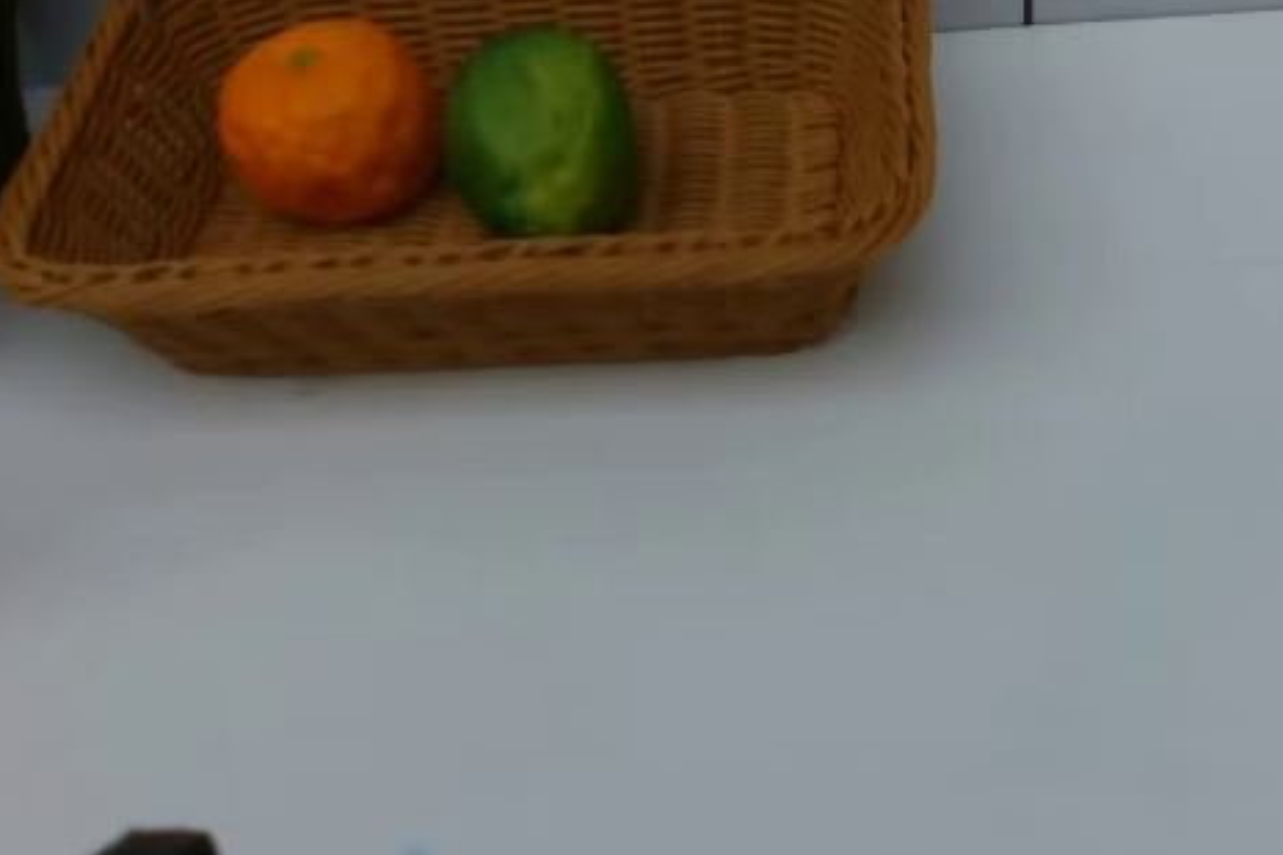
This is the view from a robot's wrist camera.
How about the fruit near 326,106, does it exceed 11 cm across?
No
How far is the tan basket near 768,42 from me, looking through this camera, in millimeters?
613 mm
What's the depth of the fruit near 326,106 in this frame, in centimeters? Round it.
54 cm
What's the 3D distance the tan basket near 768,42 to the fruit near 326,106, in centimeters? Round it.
16 cm
